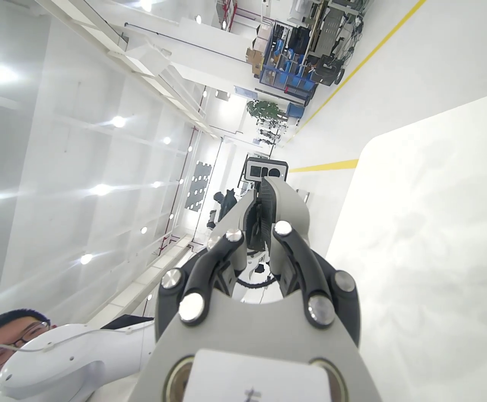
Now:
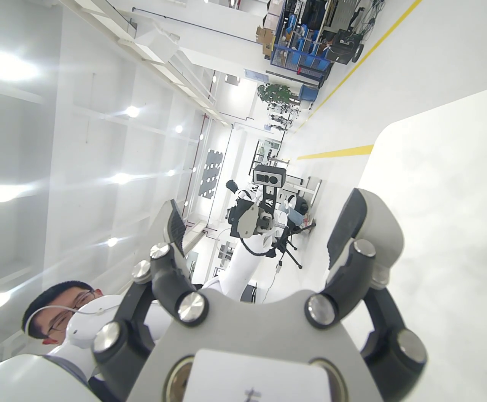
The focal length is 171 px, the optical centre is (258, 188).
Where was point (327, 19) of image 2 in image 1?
[311, 46]
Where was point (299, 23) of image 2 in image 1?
[286, 48]
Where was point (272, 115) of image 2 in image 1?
[261, 130]
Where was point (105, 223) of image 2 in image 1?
[79, 238]
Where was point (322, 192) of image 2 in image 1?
[310, 205]
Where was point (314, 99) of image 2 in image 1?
[301, 116]
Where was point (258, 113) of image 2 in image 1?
[247, 127]
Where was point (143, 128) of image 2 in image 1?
[129, 138]
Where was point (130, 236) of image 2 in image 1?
[106, 252]
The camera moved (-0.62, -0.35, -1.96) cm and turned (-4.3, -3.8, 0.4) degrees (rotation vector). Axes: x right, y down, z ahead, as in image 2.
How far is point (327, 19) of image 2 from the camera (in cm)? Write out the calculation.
Match in image 1: (311, 46)
Lens distortion: small
Without the rotation = (311, 46) rotated by (4.3, 3.8, -0.4) degrees = (327, 18)
Shift in y = 18 - 19 = -1 px, too small to triangulate
Depth: about 302.0 cm
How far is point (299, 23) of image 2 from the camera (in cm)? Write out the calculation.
Match in image 1: (286, 48)
Lens distortion: small
Without the rotation = (286, 48) rotated by (4.3, 3.8, -0.4) degrees = (299, 23)
Shift in x = 299 - 299 = 0 px, too small to triangulate
Depth: about 392.6 cm
